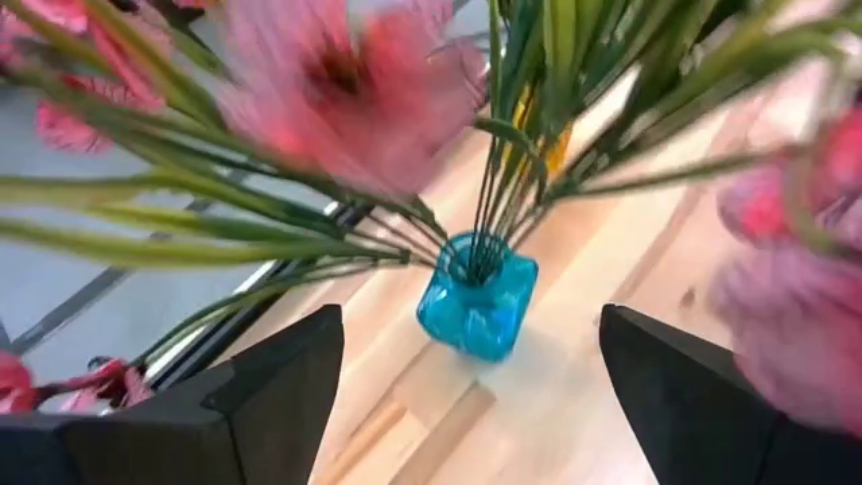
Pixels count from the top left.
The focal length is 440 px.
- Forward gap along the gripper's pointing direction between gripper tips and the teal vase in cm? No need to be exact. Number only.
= 14
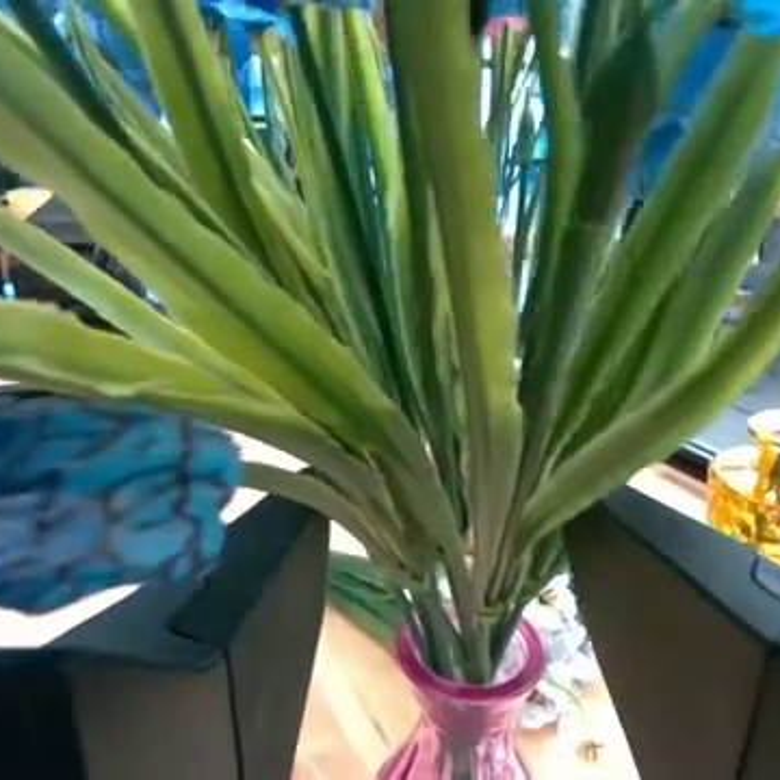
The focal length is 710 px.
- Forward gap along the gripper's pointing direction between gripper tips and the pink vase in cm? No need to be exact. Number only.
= 3
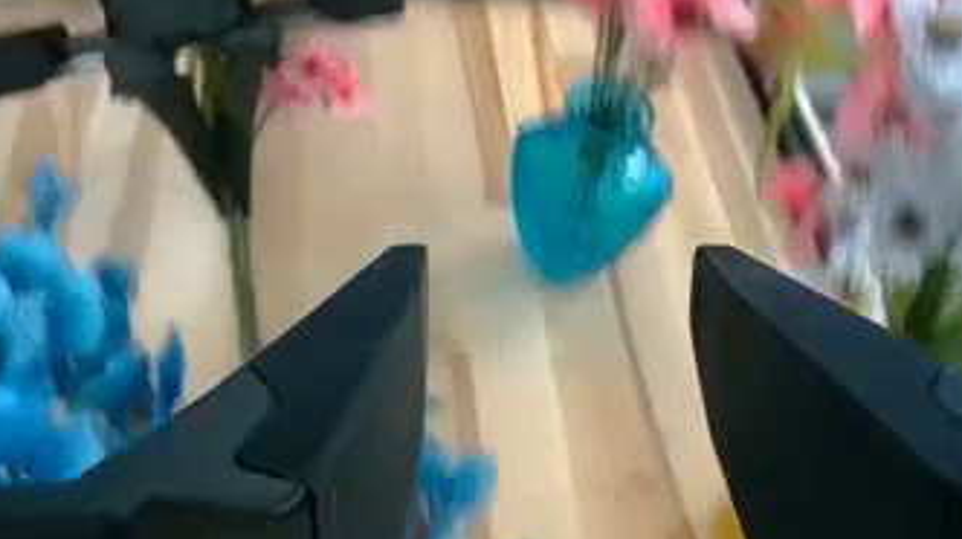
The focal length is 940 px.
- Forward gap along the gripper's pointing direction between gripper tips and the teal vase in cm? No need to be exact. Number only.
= 35
